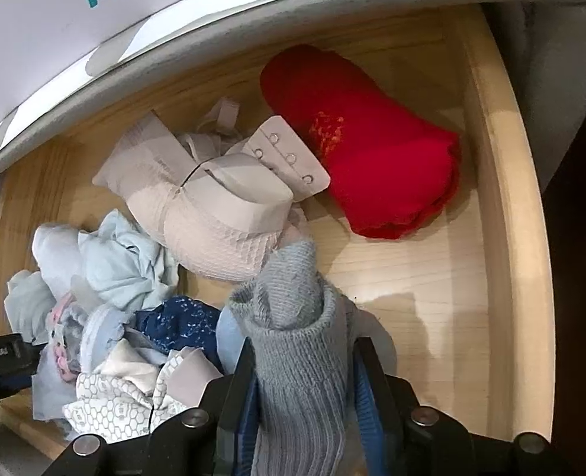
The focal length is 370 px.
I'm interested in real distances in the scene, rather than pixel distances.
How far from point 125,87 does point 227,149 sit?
105mm

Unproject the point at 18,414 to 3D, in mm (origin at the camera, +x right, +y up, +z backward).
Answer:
(-220, -136, -203)

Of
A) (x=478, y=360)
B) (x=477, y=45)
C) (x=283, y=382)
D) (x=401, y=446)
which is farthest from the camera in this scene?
(x=478, y=360)

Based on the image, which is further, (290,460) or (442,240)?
(442,240)

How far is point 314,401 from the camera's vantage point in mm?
95

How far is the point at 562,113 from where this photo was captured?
0.115m

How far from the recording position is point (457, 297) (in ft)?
0.567

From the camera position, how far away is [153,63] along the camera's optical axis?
10.2 cm

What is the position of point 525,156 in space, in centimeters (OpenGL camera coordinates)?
(8.2, 3.0, -10.8)

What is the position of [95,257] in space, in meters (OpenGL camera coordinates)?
(-0.133, -0.012, -0.220)

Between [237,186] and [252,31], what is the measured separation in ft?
0.280

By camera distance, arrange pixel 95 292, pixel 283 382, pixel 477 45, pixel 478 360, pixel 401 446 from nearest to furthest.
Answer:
pixel 401 446 < pixel 283 382 < pixel 477 45 < pixel 478 360 < pixel 95 292

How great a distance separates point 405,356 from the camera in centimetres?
17.6

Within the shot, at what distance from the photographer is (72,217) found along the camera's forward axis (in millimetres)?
321

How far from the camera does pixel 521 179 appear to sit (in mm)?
107

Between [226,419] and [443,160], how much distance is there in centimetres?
12.9

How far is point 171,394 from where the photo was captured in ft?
0.481

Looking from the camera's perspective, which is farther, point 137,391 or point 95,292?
point 95,292

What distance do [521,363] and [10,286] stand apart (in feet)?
1.184

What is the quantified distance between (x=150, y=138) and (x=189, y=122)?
87 millimetres

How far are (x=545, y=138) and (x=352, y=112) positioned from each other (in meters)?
0.093

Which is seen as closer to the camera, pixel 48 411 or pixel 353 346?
pixel 353 346

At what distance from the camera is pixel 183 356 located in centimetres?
14.8
